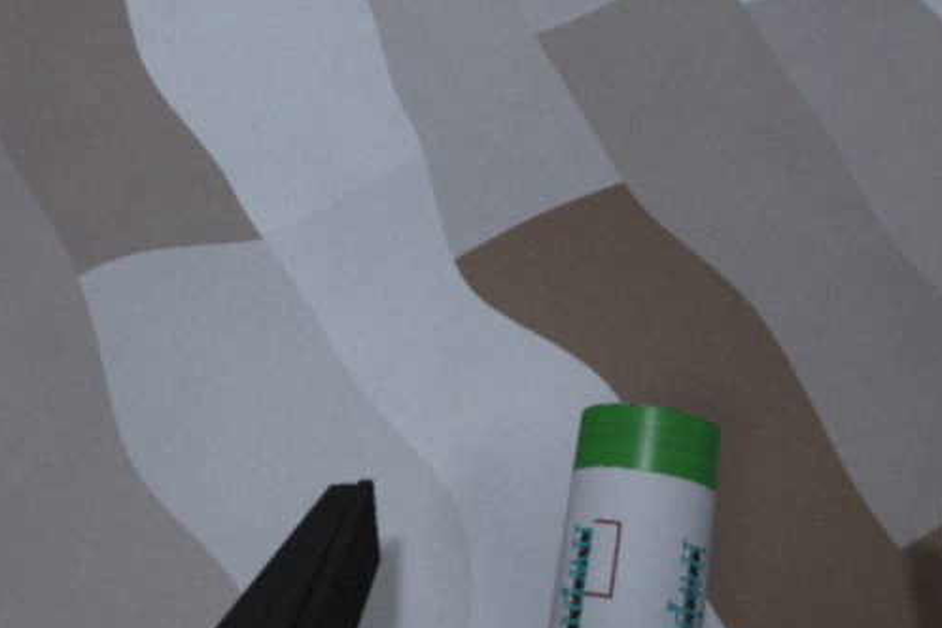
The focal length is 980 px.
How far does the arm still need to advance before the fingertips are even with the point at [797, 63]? About 9.7cm
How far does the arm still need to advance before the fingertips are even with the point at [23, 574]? About 1.6cm
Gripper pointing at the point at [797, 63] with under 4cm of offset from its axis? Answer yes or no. No
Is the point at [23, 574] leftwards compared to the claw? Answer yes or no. Yes
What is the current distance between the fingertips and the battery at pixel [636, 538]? About 0.9cm
